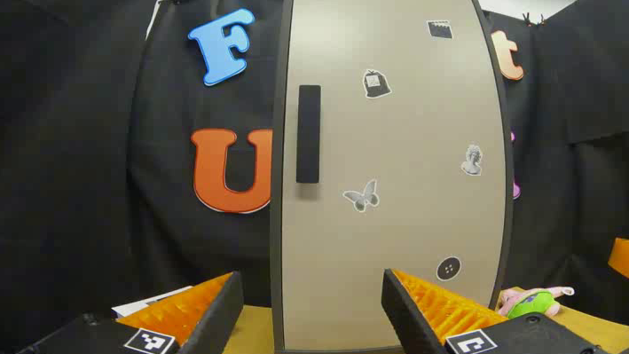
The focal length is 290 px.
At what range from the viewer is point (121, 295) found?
2.293ft

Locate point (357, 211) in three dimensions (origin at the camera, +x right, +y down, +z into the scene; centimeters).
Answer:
(6.0, 5.6, 39.5)

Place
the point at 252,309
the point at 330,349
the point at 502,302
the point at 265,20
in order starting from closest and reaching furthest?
1. the point at 330,349
2. the point at 502,302
3. the point at 252,309
4. the point at 265,20

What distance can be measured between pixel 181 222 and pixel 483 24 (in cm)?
100.6

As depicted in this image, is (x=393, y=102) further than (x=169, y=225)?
No

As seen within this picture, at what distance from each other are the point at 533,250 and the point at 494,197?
0.769 m

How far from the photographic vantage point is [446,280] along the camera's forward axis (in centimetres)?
39.2

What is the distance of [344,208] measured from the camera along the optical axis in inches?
15.55

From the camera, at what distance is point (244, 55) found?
0.927 metres

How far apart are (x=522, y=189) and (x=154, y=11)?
1.706m

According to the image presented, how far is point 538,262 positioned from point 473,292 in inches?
30.31

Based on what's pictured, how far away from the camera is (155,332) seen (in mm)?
74

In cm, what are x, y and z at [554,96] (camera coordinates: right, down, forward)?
(95.9, -33.2, 78.3)

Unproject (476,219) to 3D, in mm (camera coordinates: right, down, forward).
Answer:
(255, 83, 393)

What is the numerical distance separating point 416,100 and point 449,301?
36.7cm

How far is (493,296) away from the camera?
38.0 cm

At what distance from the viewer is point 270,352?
1.740ft

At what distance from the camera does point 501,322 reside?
2.71 inches

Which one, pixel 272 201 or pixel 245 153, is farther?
pixel 245 153

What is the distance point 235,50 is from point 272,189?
80.9 cm

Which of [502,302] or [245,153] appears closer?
[502,302]

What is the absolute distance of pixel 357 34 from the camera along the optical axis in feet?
1.320

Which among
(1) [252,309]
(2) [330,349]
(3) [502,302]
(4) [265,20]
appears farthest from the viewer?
(4) [265,20]
